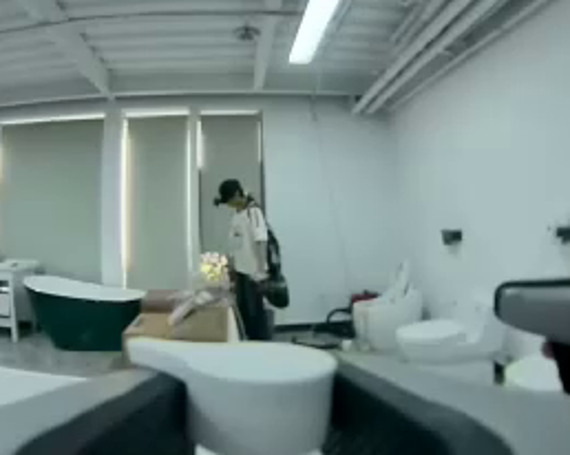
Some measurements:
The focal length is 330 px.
1. distance the spot at pixel [489, 199] and the spot at pixel [27, 248]
Use feet.
approximately 15.5 ft
2. If I'm looking through this camera, how far away is the spot at pixel [120, 62]? Use feet.
approximately 9.5 ft
3. What depth does the camera see the spot at pixel [82, 149] at? Use feet.
approximately 11.2 ft
4. whether the spot at pixel [7, 171] is farther from the viewer than the spot at pixel [489, 199]
Answer yes or no.
yes
5. How far from the camera would you say the spot at pixel [27, 248] is? Use feet.
approximately 10.8 ft
6. How far from the camera would you say the spot at pixel [164, 157] is? Use feet.
approximately 11.8 ft
7. how far is it the spot at pixel [82, 149] to the spot at pixel [164, 157]
Use feet.
approximately 3.3 ft
8. Where along the depth axis is the spot at pixel [62, 9], counting from the camera? Use feet.
approximately 6.3 ft
